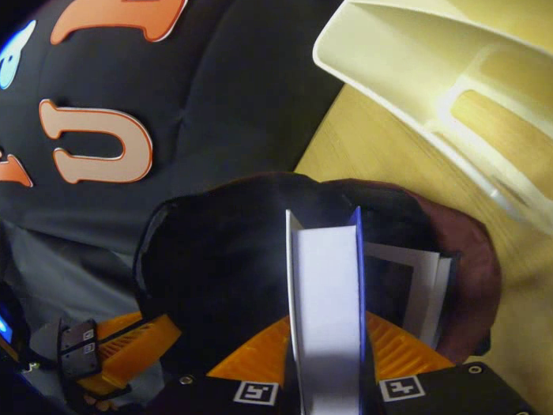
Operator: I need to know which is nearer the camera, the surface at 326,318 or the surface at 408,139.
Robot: the surface at 326,318
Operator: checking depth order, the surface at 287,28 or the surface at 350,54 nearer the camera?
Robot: the surface at 350,54
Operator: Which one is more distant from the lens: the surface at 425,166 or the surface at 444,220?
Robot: the surface at 425,166
